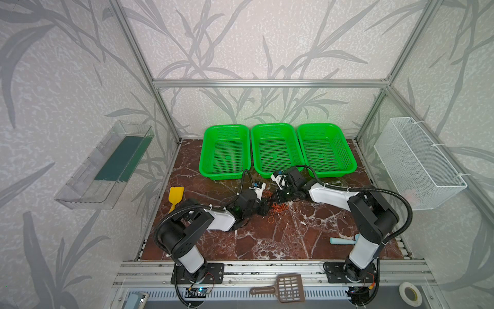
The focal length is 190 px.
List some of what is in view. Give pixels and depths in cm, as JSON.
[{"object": "orange cable", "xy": [286, 213], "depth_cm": 92.0}, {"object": "white wire mesh basket", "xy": [429, 183], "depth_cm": 61.7}, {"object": "white tape roll", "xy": [404, 285], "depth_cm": 71.9}, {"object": "aluminium rail base", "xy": [393, 274], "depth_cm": 76.8}, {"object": "brown slotted spatula", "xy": [289, 288], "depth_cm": 72.5}]
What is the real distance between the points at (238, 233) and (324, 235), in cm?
38.9
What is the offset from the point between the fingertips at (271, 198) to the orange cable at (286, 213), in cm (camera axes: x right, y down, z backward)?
7.5, 7.1, -0.3
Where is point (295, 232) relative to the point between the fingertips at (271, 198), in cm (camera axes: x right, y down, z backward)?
10.8, 14.1, 5.5
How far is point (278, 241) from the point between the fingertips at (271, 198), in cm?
18.9
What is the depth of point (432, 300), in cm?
69.9
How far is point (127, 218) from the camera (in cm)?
81.7
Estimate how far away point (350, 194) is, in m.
0.54
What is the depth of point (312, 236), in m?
0.85
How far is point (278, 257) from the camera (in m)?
0.80
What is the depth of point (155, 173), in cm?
102.5
